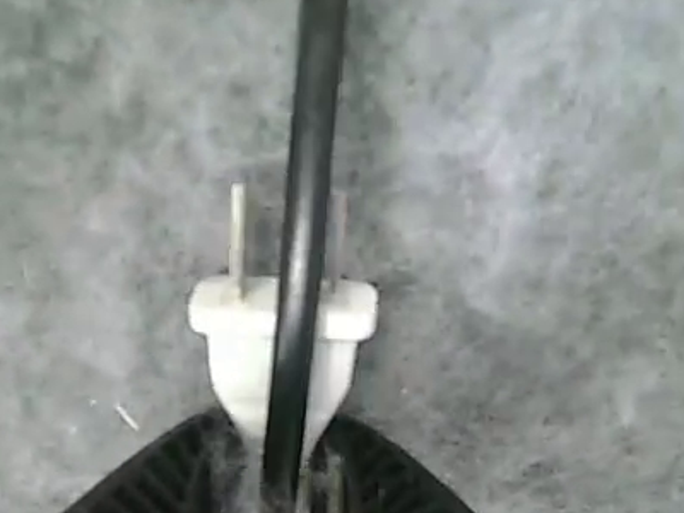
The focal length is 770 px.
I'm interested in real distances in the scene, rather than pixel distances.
what is distance between point (x=421, y=332) and point (x=301, y=129)
A rough figure will do. Tell me briefly.
=> Looks like 35 millimetres.
Checking: how far is point (x=197, y=327) from my camera right now? A rough figure will do. Tell me briefly.
=> 103 millimetres or so.
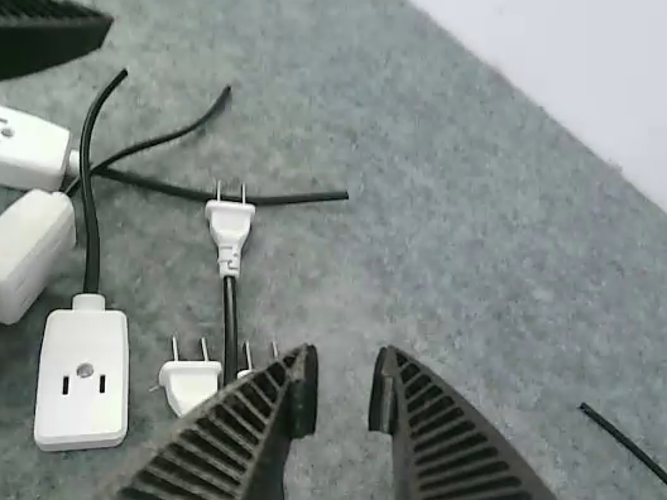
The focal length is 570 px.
what is distance between point (x=226, y=178) and point (x=538, y=234)
A rough figure will do. Tell me briefly.
=> Looks like 197 millimetres.
Checking: how far is point (x=235, y=374) from my camera right now? A rough figure will do. Tell me briefly.
=> 242 millimetres or so.
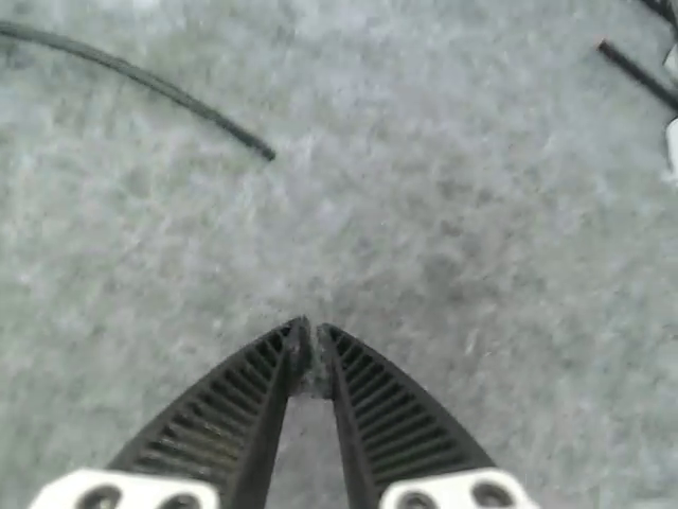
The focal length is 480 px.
what is distance between point (x=254, y=475) and point (x=273, y=361)
A rough figure will do. Tell me briefly.
=> Looks like 31 millimetres.
Checking: how far is point (x=254, y=475) from my camera right now? A rough figure will do. Tell me briefly.
=> 89 millimetres or so.
